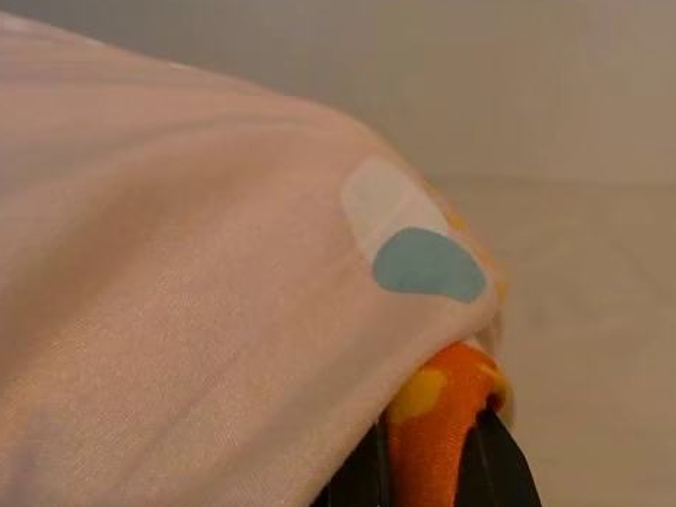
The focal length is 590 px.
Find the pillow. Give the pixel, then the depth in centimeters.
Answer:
[431,493], 6.7 centimeters

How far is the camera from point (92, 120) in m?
0.10

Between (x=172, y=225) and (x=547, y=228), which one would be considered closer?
(x=172, y=225)

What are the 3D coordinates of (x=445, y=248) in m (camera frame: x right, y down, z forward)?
(0.018, -0.001, 0.099)

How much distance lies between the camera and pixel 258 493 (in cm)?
6.4

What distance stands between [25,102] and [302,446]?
79 millimetres

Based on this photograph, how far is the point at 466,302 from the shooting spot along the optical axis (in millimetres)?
90

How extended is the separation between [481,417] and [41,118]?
0.278 feet

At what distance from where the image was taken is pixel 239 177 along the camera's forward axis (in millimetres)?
100

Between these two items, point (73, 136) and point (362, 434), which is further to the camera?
point (73, 136)

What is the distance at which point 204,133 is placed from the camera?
106 mm

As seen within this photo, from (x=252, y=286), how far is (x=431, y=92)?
830 millimetres

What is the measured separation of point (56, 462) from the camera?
0.07 metres

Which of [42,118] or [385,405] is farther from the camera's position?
[42,118]

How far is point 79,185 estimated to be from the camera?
0.08m

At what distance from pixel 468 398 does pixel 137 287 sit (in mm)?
46

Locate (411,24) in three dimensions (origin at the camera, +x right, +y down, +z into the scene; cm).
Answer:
(10.1, -31.7, 82.1)

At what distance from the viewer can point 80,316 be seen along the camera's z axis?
74mm
